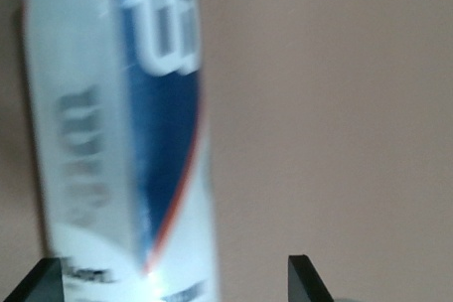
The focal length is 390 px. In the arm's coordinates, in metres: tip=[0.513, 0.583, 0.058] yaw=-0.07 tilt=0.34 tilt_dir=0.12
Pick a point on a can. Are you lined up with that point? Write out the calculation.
Can: at (120, 159)
Going straight down, the gripper lands at: (176, 269)
Offset right in the image ≈ -0.024 m
Offset up in the image ≈ 0.049 m
Image right, in the arm's axes = (cos(yaw), sin(yaw)) = (cos(-0.07), sin(-0.07)) = (0.998, -0.070)
Image up, in the arm's axes = (-sin(yaw), cos(yaw)) = (0.070, 0.998)
Move = offset right * image right + offset up * image up = -0.024 * (0.998, -0.070) + 0.049 * (0.070, 0.998) = (-0.021, 0.051) m
Target = tip + move = (0.513, 0.583) + (-0.021, 0.051) = (0.492, 0.634) m
Length of the move = sqrt((-0.021)^2 + 0.051^2) = 0.055 m
Lined up (within 0.02 m)? 0.055 >= 0.02, so no
